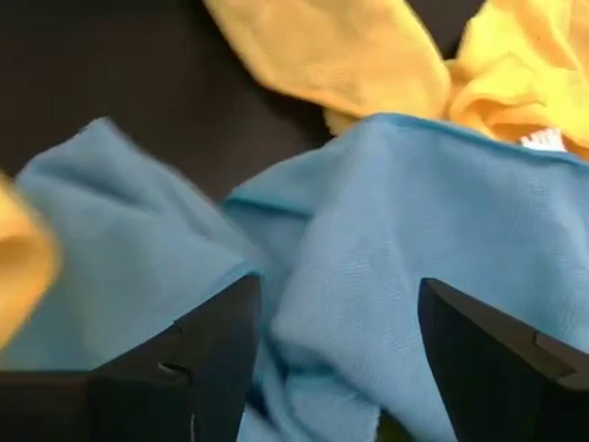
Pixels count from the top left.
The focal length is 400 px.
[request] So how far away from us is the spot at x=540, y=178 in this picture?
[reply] approx. 6.6 in
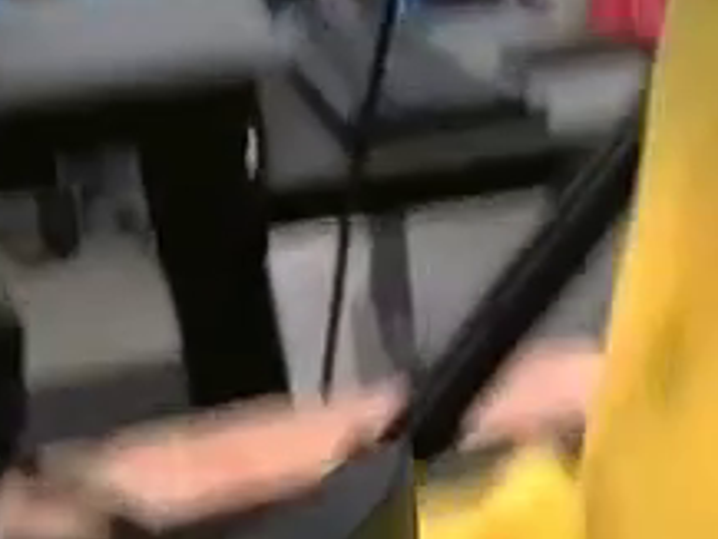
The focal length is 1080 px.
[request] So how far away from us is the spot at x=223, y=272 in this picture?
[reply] approx. 32.0 in
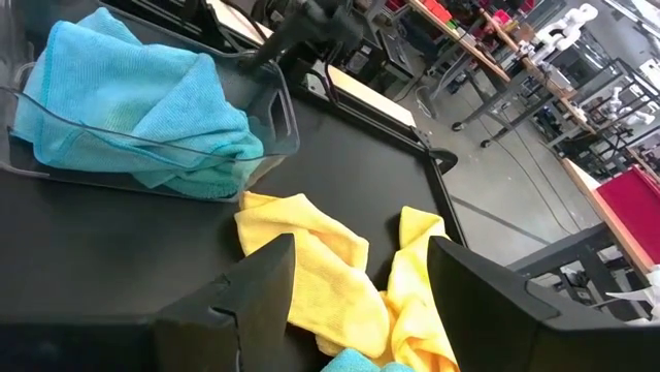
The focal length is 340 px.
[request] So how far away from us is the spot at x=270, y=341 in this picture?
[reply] approx. 3.0 in
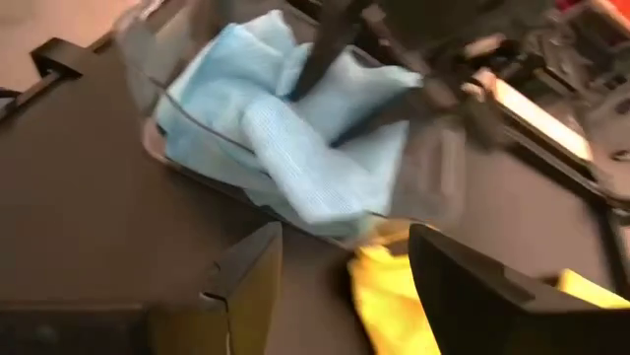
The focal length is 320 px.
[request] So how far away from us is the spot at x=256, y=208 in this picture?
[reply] approx. 11.2 in
